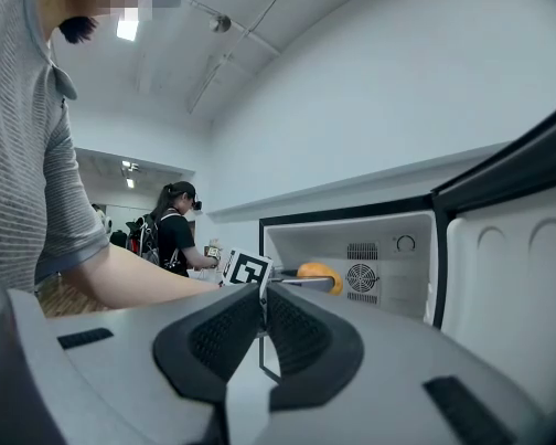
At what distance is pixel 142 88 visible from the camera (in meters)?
1.464

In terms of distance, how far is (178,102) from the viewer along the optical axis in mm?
1967

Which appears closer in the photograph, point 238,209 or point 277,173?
point 277,173

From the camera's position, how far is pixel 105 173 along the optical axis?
285.3 centimetres

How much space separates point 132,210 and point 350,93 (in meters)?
5.122

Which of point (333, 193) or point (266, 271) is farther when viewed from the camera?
point (333, 193)

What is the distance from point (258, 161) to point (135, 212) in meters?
4.142

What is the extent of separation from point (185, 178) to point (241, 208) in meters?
1.558

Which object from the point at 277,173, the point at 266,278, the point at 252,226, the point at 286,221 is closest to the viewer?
the point at 266,278

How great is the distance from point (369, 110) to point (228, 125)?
1849mm

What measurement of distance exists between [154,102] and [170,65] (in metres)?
0.667

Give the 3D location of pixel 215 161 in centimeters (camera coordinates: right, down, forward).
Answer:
(-90.1, -88.2, 221.9)

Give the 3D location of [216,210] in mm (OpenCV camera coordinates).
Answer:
(-814, -155, 2124)

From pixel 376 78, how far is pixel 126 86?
304.5 centimetres

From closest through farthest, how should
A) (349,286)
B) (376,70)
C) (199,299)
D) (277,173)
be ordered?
(199,299) < (349,286) < (376,70) < (277,173)

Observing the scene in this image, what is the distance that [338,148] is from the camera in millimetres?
991

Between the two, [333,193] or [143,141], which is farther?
[143,141]

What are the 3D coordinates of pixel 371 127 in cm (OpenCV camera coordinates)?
(55.3, -52.8, 82.5)

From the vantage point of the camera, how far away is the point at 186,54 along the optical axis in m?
1.230

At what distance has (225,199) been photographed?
6.494ft

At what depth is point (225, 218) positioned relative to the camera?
2.068 m

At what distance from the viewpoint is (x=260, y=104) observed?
1548mm

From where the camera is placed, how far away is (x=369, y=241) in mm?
454
